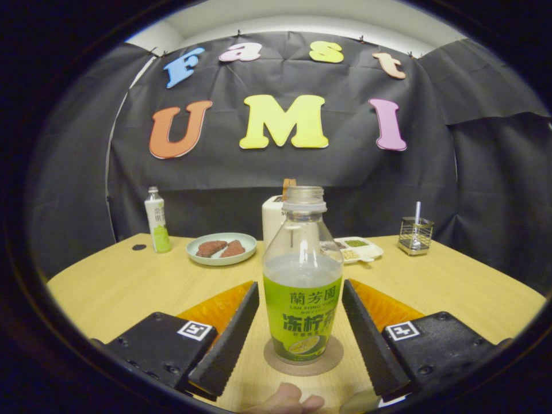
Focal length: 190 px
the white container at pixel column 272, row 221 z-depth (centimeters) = 34
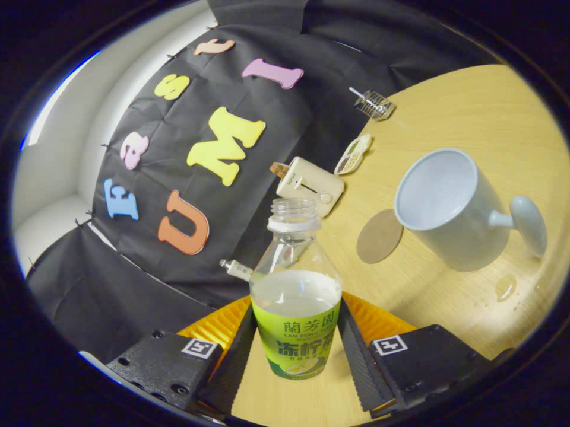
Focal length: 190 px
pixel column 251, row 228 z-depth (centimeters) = 83
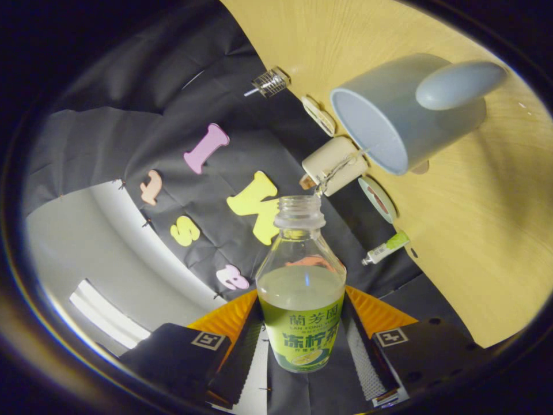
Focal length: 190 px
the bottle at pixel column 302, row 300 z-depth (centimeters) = 9
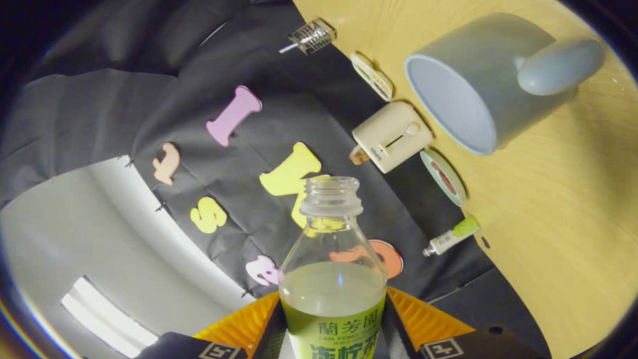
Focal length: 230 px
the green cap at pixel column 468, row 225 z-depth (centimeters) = 55
